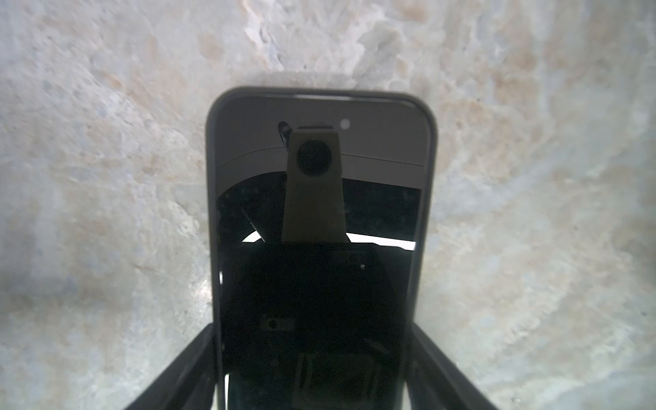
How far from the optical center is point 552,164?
0.09 meters

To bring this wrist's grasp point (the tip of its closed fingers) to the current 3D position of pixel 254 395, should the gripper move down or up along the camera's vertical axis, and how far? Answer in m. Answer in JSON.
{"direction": "down", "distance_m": 0.024}

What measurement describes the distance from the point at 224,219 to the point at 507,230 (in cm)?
11.0

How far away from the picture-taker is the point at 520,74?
8.1 cm

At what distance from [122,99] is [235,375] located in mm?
109

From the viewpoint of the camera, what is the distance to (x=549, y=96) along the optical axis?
3.21 inches

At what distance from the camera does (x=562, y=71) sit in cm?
8.0

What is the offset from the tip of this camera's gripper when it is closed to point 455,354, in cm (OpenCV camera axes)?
(6.3, 1.0, 0.4)

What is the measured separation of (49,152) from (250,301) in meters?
0.09

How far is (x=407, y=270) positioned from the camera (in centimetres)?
8.9

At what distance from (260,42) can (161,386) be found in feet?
0.34

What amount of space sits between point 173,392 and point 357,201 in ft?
0.25

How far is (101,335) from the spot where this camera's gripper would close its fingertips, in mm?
89

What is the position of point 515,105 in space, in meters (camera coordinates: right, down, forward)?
(0.073, -0.034, 0.082)

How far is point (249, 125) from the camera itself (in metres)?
0.08

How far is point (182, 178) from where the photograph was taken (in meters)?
0.09

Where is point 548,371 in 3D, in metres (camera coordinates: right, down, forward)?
(0.103, 0.067, 0.099)

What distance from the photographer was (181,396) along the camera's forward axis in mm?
66

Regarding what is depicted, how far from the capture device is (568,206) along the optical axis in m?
0.09

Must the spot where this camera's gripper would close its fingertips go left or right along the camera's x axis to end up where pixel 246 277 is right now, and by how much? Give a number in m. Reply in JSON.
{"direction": "left", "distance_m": 0.024}

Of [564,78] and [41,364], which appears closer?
[564,78]

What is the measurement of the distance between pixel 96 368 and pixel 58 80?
4.40 inches

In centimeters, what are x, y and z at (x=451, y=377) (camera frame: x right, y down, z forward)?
(4.0, 4.5, 6.4)
